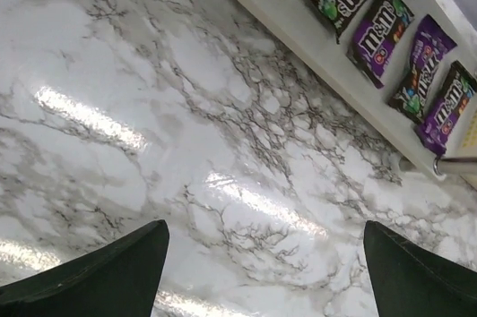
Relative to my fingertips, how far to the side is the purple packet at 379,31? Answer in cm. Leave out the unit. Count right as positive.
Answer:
12.4
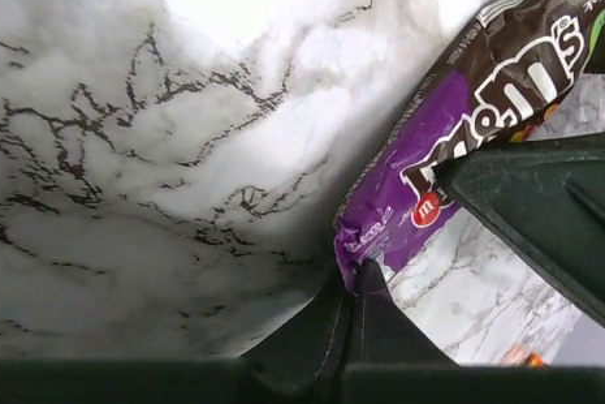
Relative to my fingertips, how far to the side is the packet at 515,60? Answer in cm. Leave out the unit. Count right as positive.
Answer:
4.3
